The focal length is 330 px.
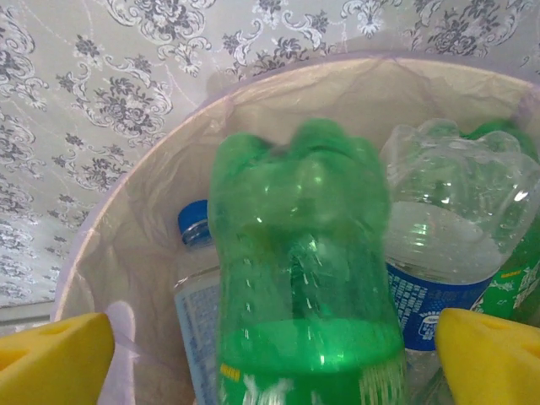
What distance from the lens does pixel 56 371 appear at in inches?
2.82

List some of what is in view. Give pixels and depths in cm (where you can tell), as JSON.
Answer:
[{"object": "blue label", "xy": [413, 305]}, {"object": "blue-capped bottle", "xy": [196, 226], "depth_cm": 21.8}, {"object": "green bottle", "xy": [299, 253]}]

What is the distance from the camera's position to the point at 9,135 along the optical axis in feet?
0.832

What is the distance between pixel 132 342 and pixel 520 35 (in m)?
0.299

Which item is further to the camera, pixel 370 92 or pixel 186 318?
pixel 370 92

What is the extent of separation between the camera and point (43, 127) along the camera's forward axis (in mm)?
249

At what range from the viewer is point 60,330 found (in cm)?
8.0

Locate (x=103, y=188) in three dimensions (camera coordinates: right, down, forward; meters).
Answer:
(-0.159, -0.014, 0.310)

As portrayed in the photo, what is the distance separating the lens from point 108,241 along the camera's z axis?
173mm

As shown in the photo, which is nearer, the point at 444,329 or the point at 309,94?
the point at 444,329

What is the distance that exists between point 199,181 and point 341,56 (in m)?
0.124

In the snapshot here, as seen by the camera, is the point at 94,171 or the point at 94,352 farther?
the point at 94,171

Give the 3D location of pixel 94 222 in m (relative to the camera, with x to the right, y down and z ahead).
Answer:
(-0.091, 0.010, 0.168)

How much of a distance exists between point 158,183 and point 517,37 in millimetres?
246

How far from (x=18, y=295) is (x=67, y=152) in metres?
0.367

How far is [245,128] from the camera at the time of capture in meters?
0.226

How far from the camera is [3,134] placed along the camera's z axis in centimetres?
25.3

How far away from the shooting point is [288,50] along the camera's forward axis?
0.689ft
